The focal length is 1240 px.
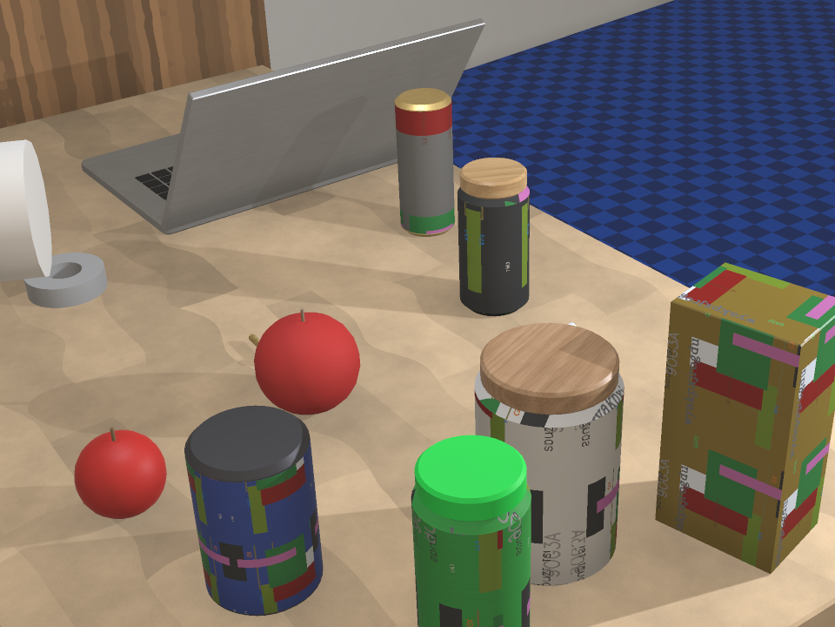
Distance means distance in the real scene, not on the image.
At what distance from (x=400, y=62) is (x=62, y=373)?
17.19 inches

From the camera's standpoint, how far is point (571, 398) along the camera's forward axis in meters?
0.701

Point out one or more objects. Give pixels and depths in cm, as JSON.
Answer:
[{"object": "can", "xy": [255, 509], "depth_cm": 71.4}, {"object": "jar", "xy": [471, 535], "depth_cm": 62.9}]

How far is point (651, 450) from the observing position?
0.890 m

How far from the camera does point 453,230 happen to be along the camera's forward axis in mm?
1211

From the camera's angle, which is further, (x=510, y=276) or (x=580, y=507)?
(x=510, y=276)

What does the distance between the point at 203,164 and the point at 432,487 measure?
60.6cm

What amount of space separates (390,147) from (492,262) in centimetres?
33.7

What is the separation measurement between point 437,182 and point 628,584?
507mm

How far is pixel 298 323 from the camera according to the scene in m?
0.919

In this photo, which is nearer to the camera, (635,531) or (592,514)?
(592,514)

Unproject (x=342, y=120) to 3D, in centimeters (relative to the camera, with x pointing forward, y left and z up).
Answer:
(122.5, 7.4, 19.0)

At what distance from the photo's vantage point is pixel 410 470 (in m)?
0.880

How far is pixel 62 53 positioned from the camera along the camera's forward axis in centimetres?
150.8

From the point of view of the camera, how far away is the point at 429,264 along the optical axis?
3.778 feet

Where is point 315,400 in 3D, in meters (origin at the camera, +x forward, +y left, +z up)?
(0.912, 0.075, -0.063)

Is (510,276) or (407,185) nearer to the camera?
(510,276)

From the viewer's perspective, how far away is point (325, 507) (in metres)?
0.848
